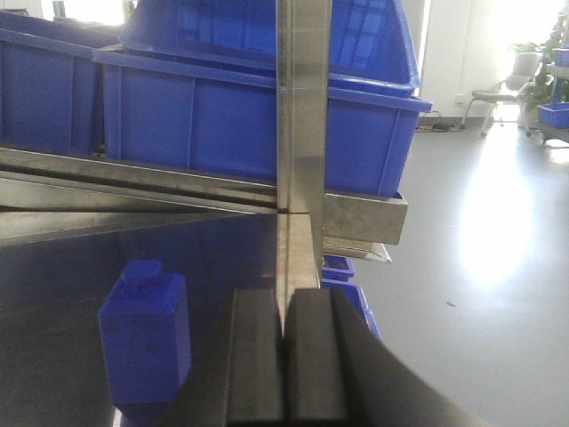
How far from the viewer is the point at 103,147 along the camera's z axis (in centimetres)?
71.2

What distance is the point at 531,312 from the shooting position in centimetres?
153.5

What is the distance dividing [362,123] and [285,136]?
0.399 feet

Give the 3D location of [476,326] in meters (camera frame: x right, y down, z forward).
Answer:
(0.633, 0.417, 1.467)

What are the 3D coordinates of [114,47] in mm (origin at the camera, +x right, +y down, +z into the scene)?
(-239, -214, 625)

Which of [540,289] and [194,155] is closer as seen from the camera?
[194,155]

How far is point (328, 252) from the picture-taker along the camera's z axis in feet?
2.200

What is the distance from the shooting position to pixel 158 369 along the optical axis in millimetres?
274

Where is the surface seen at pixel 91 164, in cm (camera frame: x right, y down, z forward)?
(-26.9, -4.9, 61.8)

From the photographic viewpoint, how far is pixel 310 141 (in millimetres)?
556

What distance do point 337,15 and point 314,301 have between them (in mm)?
830

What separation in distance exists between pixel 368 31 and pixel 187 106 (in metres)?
0.425

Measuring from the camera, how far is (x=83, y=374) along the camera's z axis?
30.9cm

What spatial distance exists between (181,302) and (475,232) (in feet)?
6.830

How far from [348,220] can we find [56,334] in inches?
15.82

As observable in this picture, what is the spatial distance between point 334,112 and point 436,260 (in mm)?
1451

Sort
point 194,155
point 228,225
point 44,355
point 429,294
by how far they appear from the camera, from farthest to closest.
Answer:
point 429,294, point 194,155, point 228,225, point 44,355

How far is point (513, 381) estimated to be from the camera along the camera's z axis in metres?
1.236

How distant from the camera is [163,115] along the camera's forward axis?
61.9 centimetres

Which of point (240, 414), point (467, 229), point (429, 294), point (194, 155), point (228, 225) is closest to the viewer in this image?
point (240, 414)

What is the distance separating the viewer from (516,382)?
123.2 cm

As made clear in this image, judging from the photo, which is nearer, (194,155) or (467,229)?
(194,155)

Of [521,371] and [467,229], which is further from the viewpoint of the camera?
[467,229]
